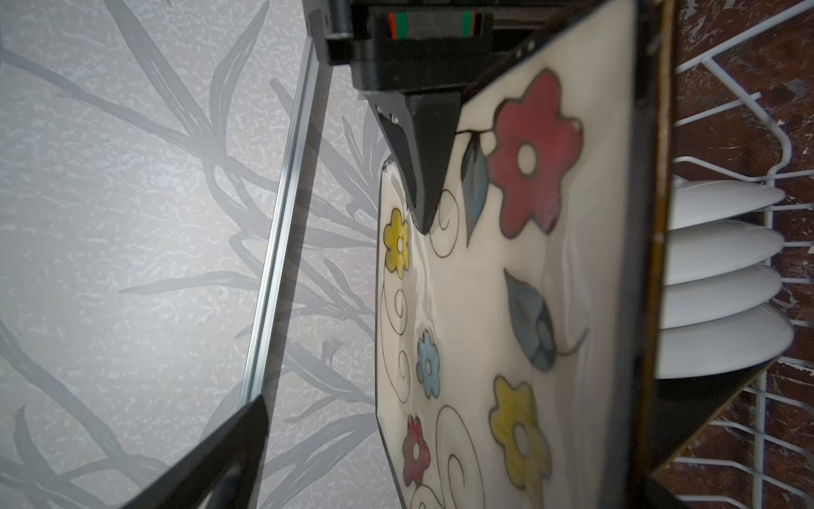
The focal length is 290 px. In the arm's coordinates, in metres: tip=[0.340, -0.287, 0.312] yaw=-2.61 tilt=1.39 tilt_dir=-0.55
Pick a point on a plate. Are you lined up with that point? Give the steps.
Plate: at (730, 343)
Spot straight below the gripper: (484, 421)
Offset right in the image ~ 0.023 m
Offset up in the image ~ 0.035 m
Image right, in the arm's axes = (cos(yaw), sin(yaw)) = (cos(-2.61), sin(-2.61)) = (-0.862, -0.507)
Image up, in the arm's axes = (-sin(yaw), cos(yaw)) = (0.507, -0.862)
Move = offset right * image right + offset up * image up = 0.023 * (-0.862, -0.507) + 0.035 * (0.507, -0.862) = (-0.002, -0.042) m
Goal = tip + move = (0.340, -0.287) + (-0.002, -0.042) = (0.338, -0.329) m
Distance to move = sqrt((-0.002)**2 + (-0.042)**2) = 0.042 m
Lined up (within 0.02 m)? 0.042 >= 0.02, so no
